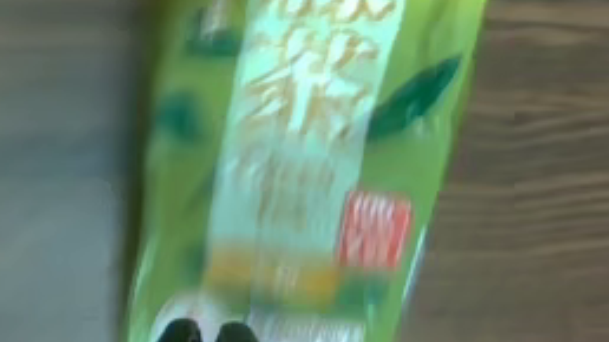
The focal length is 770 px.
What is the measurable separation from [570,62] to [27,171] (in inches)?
5.24

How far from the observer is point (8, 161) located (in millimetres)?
178

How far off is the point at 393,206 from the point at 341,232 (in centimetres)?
1.2

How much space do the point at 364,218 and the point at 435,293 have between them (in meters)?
0.07

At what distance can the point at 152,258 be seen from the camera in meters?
0.16

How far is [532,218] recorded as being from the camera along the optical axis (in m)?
0.21

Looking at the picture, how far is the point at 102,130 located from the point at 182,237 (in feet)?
0.14

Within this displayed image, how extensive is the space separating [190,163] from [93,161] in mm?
47

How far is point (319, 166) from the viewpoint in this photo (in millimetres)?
148

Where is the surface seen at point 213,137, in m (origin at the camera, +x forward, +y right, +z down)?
(0.142, -0.017, -0.006)

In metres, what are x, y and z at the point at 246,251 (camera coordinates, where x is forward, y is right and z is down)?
(0.153, -0.012, 0.015)

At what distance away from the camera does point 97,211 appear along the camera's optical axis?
0.618 feet

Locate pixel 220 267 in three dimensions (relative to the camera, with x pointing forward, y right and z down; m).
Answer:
(0.154, -0.017, 0.019)

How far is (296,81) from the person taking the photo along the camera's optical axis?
0.455 ft

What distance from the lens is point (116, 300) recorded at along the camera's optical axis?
203 mm

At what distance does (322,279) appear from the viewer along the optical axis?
0.16 metres

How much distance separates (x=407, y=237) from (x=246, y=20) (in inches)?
2.36

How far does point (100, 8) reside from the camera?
0.535 ft
